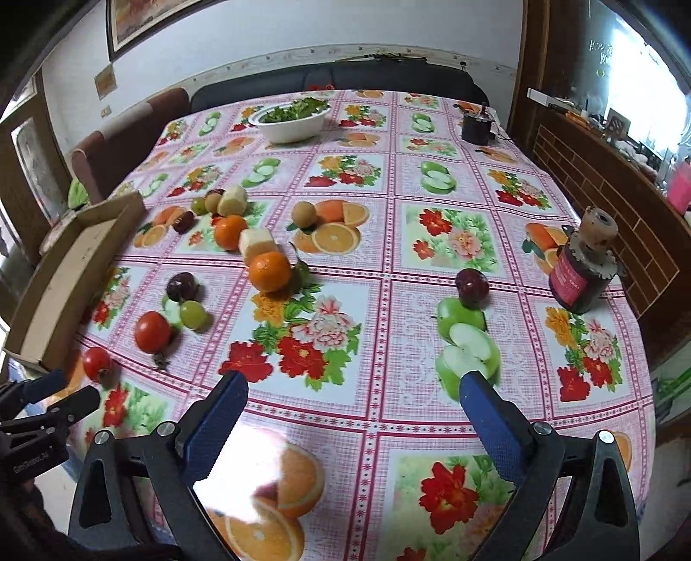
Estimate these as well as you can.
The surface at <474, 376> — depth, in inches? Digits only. 4.0
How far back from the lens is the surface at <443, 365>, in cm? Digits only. 16.5
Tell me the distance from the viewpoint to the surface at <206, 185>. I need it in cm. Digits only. 33.9
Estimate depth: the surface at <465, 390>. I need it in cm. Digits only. 10.5
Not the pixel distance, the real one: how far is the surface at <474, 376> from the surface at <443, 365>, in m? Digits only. 0.066
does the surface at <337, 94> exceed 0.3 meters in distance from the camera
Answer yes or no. Yes
